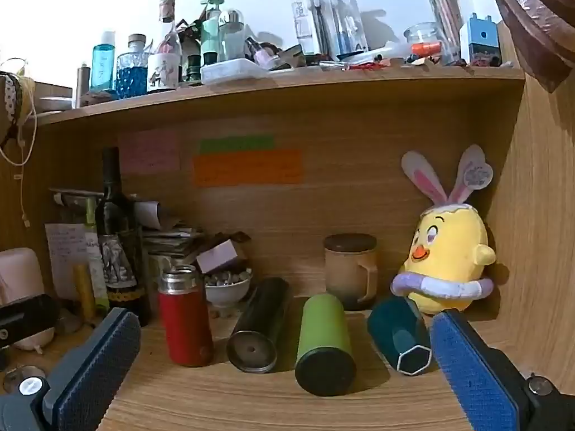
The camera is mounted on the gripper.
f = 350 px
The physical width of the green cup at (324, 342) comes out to 60 mm.
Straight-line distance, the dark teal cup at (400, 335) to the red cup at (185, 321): 261 mm.
